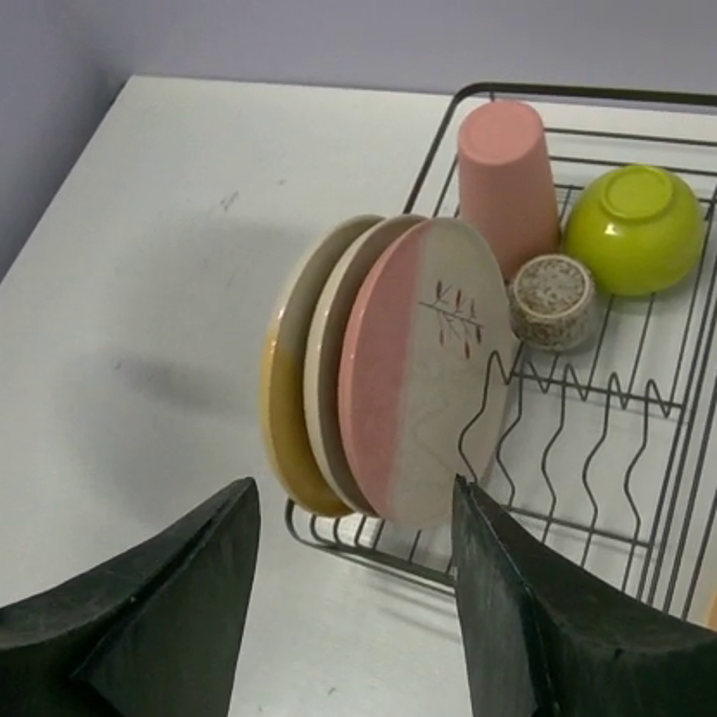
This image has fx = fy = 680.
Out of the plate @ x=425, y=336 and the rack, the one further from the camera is the rack.
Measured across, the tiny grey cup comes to 2.5 inches.
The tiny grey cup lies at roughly 20.7 inches from the camera.
